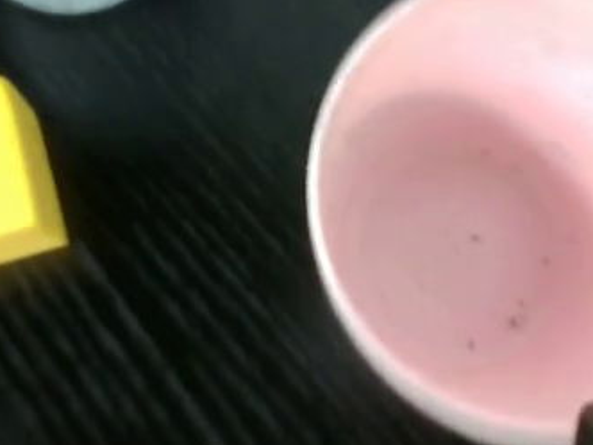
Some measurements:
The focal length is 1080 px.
Give me the range from the camera to pixel column 342, row 58. No need to be exact. Tell me briefly.
30 centimeters.
depth from camera for pixel column 333, row 27
No need to be exact. Tell me briefly.
About 30 centimeters from the camera.
Could you tell me how far apart pixel column 333, row 27 and pixel column 377, row 201 really are? No need to be exact. Answer in a sentence.
It comes to 5 centimeters.
Estimate the true distance between pixel column 290, row 6 and pixel column 250, row 415. No need to be exact. Tell me briefly.
Just about 11 centimeters.
What distance is pixel column 81, row 286 from the camera at? No need to be exact. Tell me briefly.
28 centimeters or so.
Determine the distance from pixel column 81, row 286 to pixel column 342, row 58. No need to be exact. Tell me briefly.
Just about 9 centimeters.
How much distance separates the camera from pixel column 290, row 6? No need to be exact. Tell me briefly.
About 30 centimeters.
What's the depth to pixel column 300, row 34? No need to be exact. Tell me briefly.
About 30 centimeters.
